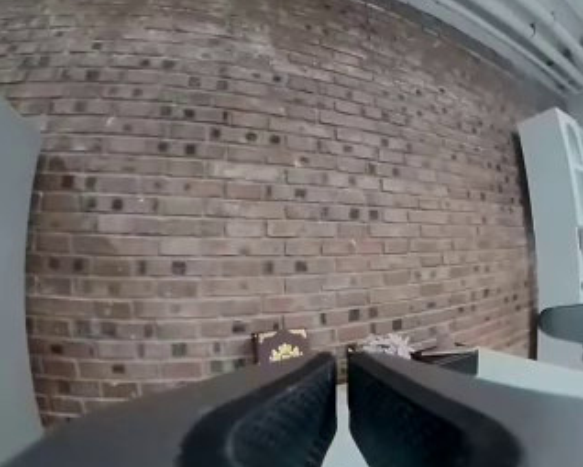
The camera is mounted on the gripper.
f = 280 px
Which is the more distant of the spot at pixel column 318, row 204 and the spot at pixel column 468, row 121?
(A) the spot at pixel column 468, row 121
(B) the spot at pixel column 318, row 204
(A) the spot at pixel column 468, row 121
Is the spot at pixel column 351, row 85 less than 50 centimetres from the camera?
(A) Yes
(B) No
(B) No
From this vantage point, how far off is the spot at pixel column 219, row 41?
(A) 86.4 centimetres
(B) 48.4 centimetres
(A) 86.4 centimetres
